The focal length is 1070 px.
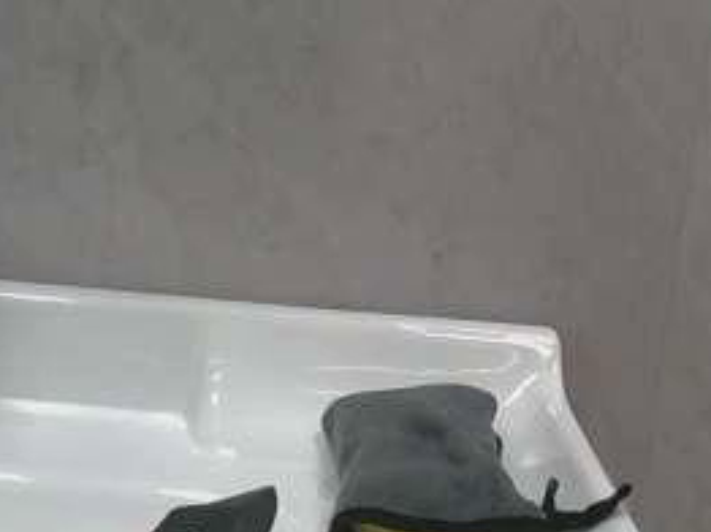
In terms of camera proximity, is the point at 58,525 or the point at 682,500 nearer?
the point at 58,525

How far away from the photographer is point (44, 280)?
2.227ft

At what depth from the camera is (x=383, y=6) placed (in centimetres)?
64.3

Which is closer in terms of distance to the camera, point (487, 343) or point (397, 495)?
point (397, 495)

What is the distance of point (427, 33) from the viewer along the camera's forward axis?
648mm

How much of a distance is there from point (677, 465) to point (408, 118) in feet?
1.00

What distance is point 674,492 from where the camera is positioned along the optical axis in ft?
2.36

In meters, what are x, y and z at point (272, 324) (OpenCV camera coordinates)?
(-0.049, 0.036, 0.661)

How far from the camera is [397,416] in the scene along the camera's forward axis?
56.7cm

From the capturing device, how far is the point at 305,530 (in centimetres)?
53.7

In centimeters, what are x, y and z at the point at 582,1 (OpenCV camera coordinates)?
(14.1, -16.4, 64.4)

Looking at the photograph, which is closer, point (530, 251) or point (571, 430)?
point (571, 430)

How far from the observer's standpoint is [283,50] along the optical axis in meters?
0.65

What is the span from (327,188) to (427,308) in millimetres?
101

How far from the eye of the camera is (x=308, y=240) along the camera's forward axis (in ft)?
2.22

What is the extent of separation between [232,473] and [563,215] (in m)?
0.26

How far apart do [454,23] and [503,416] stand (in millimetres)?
241
